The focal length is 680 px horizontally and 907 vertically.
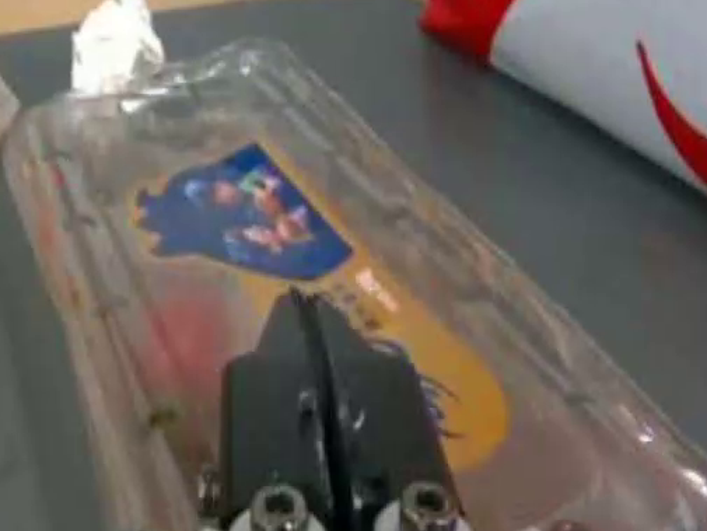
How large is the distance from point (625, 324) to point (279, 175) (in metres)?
0.134

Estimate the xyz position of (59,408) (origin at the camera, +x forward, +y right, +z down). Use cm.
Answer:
(17.7, -8.1, 2.9)

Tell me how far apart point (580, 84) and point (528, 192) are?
0.062 metres

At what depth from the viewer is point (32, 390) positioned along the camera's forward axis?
0.589ft

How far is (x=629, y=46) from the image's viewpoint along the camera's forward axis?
1.008 ft

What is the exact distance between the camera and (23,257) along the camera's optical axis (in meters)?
0.220

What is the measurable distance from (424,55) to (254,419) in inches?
12.43

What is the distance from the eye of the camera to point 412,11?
461 mm

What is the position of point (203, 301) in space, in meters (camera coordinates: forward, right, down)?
(0.220, -0.049, 0.009)

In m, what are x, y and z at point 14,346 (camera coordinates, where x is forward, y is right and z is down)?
(0.190, -0.101, 0.018)

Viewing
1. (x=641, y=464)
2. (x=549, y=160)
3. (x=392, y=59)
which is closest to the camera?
(x=641, y=464)

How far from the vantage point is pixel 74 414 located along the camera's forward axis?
177 mm

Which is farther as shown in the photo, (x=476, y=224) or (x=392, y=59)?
(x=392, y=59)

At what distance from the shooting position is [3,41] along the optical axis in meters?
0.347

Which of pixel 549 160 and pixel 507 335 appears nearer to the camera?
pixel 507 335

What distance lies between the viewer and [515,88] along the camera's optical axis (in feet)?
1.260

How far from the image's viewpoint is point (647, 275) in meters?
0.268

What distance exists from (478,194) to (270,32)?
0.544ft

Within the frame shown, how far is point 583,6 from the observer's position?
1.044 ft

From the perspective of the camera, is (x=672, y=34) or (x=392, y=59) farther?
(x=392, y=59)

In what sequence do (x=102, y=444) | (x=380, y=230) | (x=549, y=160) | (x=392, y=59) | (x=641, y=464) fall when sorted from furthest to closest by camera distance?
1. (x=392, y=59)
2. (x=549, y=160)
3. (x=380, y=230)
4. (x=641, y=464)
5. (x=102, y=444)

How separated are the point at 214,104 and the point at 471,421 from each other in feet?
0.571

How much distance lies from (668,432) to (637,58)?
0.142 meters
